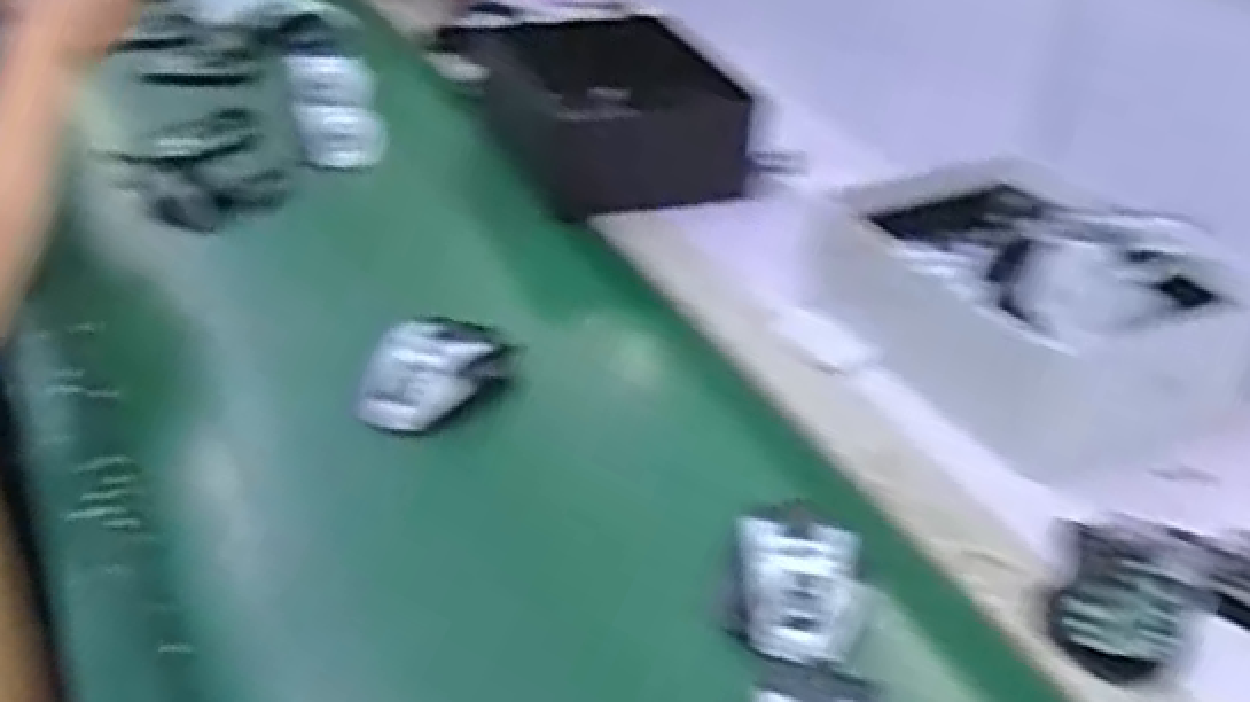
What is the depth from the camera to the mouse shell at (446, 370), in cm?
86.8
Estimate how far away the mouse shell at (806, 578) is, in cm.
70.8
